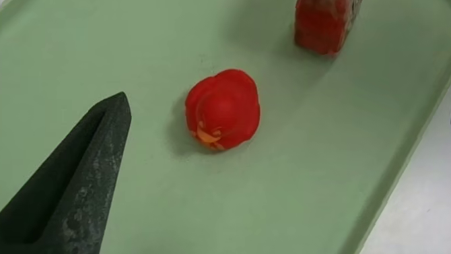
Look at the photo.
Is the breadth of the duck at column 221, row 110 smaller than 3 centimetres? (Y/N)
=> N
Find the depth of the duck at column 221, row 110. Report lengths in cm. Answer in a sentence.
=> The estimated depth of the duck at column 221, row 110 from the camera is 24.1 centimetres.
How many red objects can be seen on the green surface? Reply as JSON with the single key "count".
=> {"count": 2}
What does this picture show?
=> A dark gripper finger reaches over a pale green surface holding a small red bird-like toy and a worn red block, with a light grey area at the right edge.
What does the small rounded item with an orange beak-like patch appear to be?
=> A toy bird, perhaps a duck
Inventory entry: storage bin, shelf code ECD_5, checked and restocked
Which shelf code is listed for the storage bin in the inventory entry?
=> ECD_5
